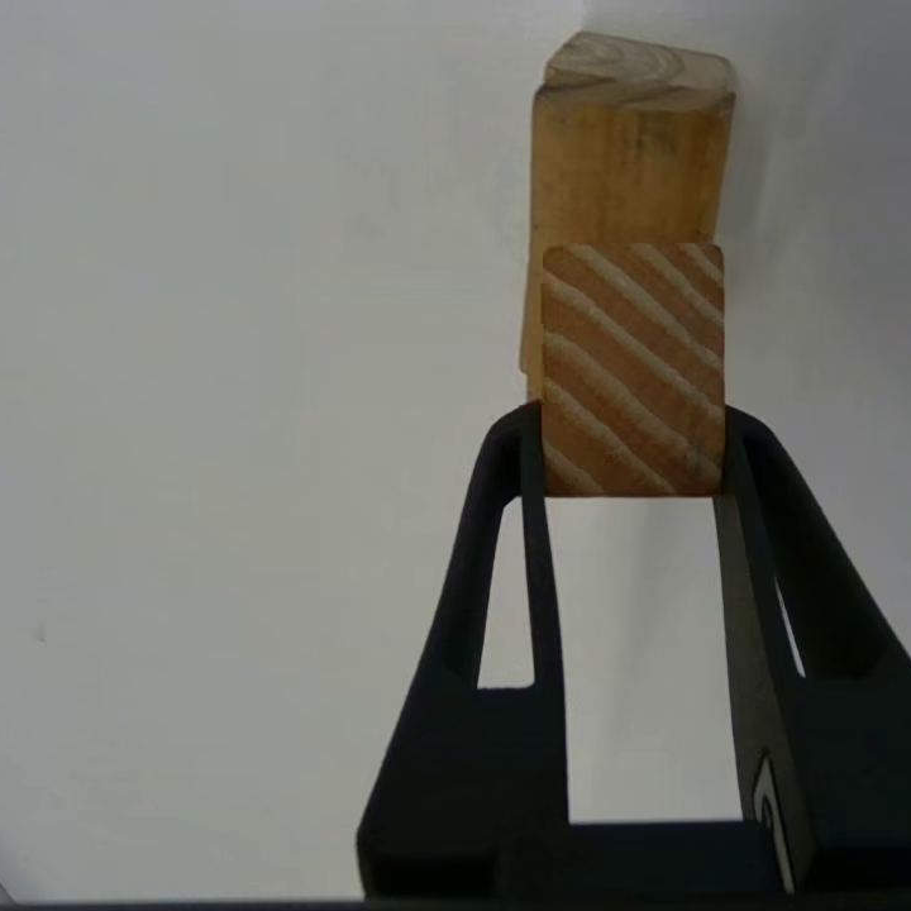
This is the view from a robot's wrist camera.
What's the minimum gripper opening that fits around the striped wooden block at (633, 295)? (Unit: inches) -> 0.9 inches
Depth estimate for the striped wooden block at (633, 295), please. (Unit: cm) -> 10.5 centimetres
